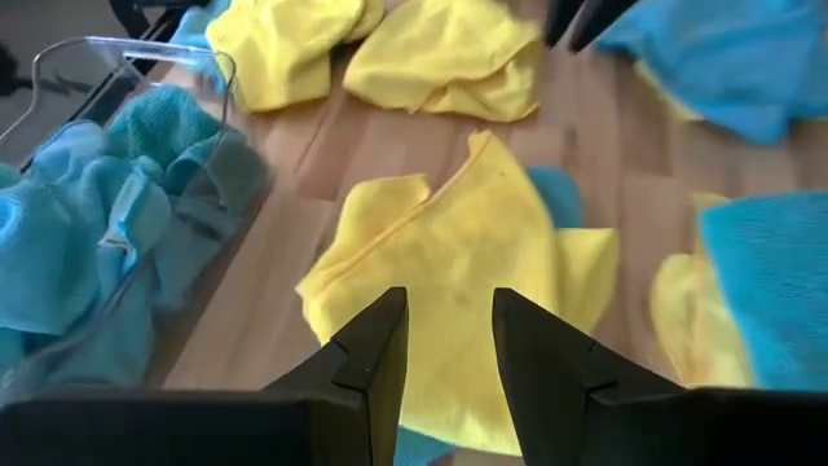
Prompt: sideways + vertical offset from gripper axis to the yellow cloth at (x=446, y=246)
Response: Right by 0.7 centimetres, down by 3.8 centimetres

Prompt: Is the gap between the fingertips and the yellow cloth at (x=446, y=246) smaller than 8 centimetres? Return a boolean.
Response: False

